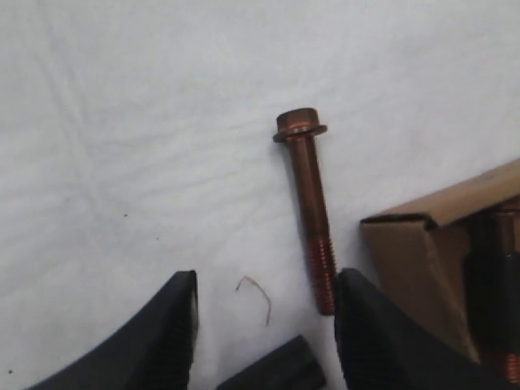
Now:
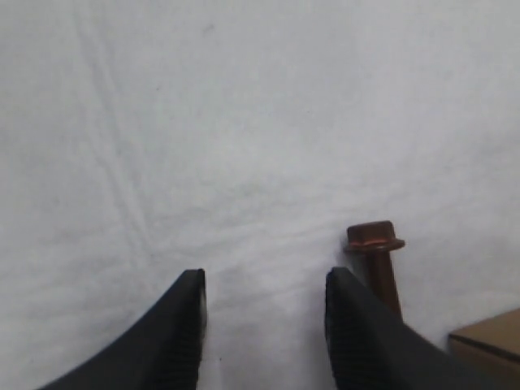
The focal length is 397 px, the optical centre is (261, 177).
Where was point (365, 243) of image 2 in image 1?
[290, 127]
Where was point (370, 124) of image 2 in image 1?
[300, 24]
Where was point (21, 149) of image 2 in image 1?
out of view
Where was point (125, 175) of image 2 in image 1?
[59, 70]
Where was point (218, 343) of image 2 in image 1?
[158, 225]
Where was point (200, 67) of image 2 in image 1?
out of view
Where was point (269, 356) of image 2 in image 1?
[205, 235]
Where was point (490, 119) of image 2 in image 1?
[410, 21]
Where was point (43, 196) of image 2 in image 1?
out of view
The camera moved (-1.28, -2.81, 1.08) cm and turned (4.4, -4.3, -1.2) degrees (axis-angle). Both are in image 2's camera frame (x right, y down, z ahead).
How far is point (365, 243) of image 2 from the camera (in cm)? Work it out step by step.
In image 1: (290, 127)
Lens distortion: small
Corrected for the turn = (290, 127) rotated by (-4.4, 4.3, 1.2) degrees = (321, 158)
Disparity in y = 158 - 243 = -85 px
Pixels from centre = 158 - 177 = -19 px
Depth = (focal length * move down - pixels from centre * move ahead) / disparity = (397 * (-2.81) - (-19) * 1.08) / (-85) = (-1115.57 - (-20.52)) / (-85) = -1095.05 / (-85) = 12.9 cm
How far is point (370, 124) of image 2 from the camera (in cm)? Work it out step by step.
In image 1: (300, 24)
Lens distortion: small
Corrected for the turn = (300, 24) rotated by (-4.4, 4.3, 1.2) degrees = (332, 58)
Disparity in y = 58 - 124 = -66 px
Pixels from centre = 58 - 177 = -119 px
Depth = (focal length * move down - pixels from centre * move ahead) / disparity = (397 * (-2.81) - (-119) * 1.08) / (-66) = (-1115.57 - (-128.52)) / (-66) = -987.05 / (-66) = 15.0 cm
